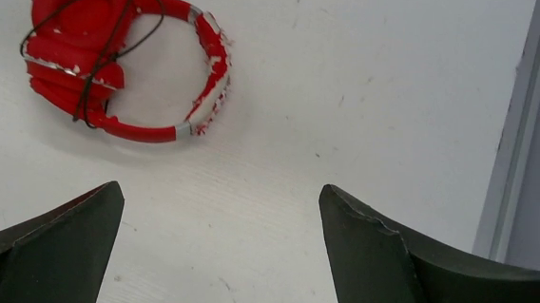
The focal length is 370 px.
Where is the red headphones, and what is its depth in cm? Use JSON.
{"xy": [85, 11], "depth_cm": 34.6}
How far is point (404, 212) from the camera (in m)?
0.392
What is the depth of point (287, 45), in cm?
41.8
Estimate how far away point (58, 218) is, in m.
0.101
